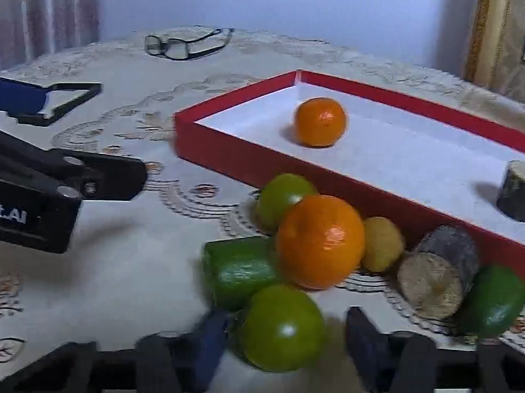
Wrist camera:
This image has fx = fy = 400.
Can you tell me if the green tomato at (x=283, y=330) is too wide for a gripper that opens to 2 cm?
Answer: Yes
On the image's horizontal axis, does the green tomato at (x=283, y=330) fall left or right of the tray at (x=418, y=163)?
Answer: Left
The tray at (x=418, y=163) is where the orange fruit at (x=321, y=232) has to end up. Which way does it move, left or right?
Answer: Right
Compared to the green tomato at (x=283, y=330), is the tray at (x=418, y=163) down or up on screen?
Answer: Up
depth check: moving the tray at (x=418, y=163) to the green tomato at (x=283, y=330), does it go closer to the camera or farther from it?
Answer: Closer
